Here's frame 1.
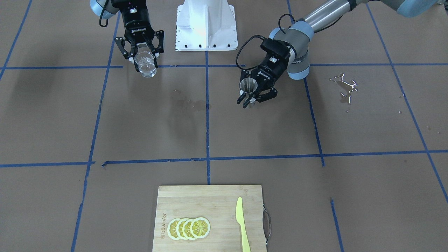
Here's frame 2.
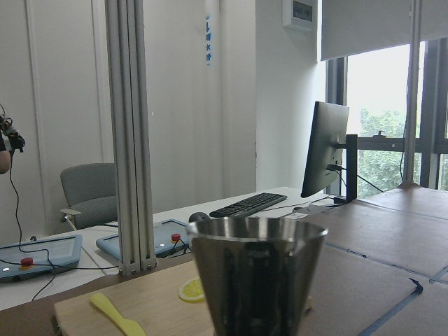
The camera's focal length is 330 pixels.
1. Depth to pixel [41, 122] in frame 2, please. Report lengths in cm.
220
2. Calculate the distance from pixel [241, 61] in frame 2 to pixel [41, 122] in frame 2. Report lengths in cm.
152
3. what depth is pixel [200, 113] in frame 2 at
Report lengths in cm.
296
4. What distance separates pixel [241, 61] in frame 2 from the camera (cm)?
256
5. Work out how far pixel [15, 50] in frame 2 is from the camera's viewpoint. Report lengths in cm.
207
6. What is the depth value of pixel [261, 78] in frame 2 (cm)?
252
